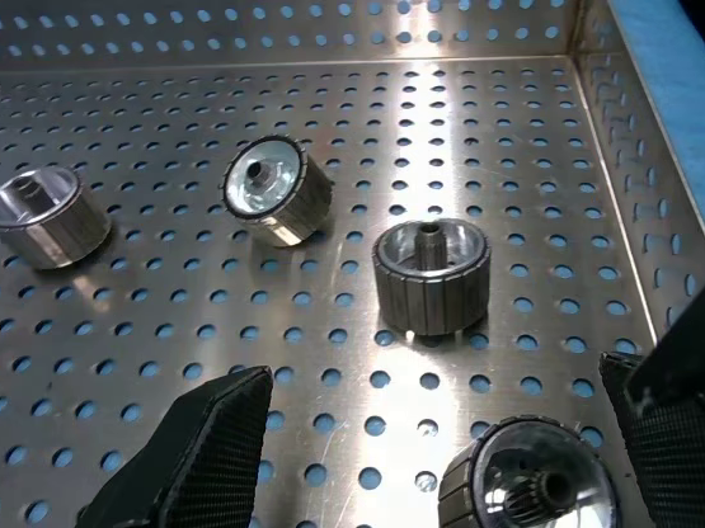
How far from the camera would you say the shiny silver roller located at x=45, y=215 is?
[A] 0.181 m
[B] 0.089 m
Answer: A
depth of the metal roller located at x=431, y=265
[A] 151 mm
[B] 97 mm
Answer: A
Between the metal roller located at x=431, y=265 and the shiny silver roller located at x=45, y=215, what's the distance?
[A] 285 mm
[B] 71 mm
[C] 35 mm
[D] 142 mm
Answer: D
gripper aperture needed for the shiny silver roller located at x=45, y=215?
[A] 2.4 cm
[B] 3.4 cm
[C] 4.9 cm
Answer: B
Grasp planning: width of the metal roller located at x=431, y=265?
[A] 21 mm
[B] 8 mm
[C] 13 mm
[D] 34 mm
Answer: D
